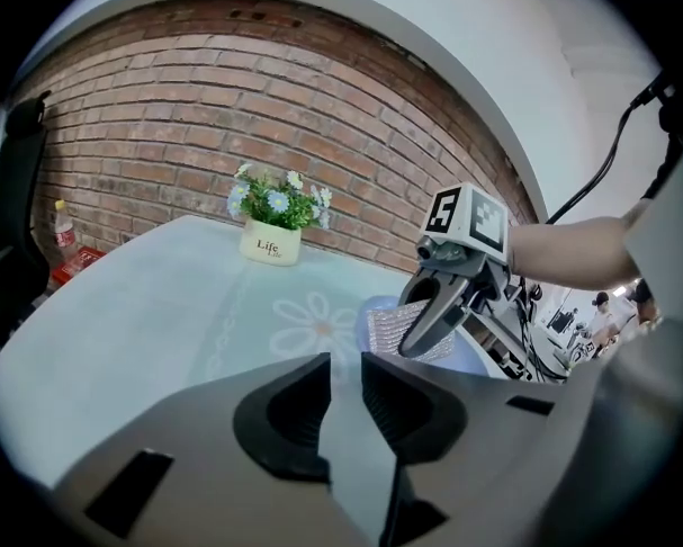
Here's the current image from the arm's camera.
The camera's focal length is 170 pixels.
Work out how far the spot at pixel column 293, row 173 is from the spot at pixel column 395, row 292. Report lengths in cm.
37.3 centimetres

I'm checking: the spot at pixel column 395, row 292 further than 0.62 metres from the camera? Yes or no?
No

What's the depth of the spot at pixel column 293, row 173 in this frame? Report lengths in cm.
27.9 centimetres

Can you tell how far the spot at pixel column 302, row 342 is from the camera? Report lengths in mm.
196 millimetres

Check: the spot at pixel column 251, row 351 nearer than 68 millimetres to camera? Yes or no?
No

